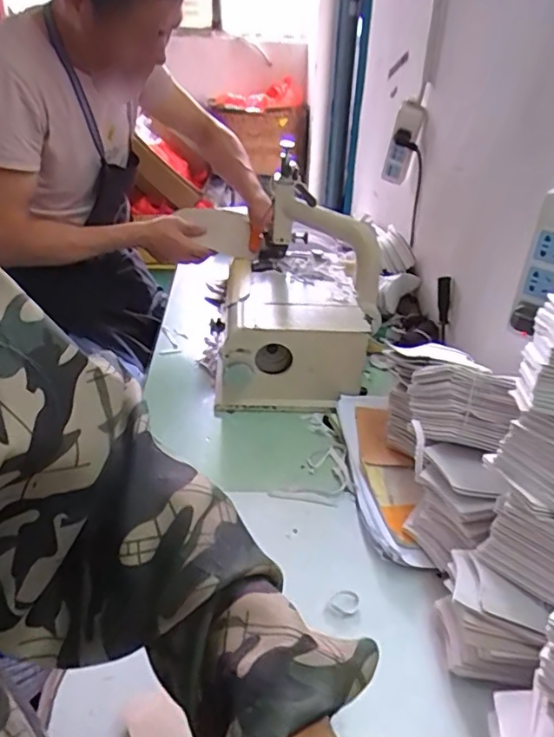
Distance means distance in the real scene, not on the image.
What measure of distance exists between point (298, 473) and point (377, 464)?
11.3cm

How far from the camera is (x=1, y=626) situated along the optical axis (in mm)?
335

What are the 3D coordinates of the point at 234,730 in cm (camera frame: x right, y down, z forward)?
(-1.9, 15.7, 23.7)

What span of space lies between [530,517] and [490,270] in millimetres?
728

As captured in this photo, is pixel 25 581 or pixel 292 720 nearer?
pixel 292 720

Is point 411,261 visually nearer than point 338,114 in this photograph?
Yes

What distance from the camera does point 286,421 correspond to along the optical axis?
0.850 meters

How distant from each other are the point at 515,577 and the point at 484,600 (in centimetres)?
3.7

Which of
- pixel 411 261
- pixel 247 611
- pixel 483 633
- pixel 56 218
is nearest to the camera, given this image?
pixel 247 611

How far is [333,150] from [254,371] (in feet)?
7.166

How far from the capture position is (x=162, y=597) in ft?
0.964

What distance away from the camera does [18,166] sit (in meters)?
0.827

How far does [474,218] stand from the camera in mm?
1020

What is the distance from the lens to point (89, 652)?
1.100 ft

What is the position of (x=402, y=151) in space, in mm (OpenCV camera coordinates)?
(249, -432, 1085)

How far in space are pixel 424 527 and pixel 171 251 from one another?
663mm

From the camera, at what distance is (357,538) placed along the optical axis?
655 millimetres

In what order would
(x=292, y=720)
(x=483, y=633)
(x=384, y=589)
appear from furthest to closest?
(x=384, y=589)
(x=483, y=633)
(x=292, y=720)

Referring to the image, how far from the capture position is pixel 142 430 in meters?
0.340

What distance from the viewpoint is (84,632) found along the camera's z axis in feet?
1.092

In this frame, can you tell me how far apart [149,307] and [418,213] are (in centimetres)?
62.2

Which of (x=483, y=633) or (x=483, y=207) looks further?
(x=483, y=207)

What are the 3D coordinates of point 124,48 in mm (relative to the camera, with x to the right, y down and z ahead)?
(-232, -487, 832)
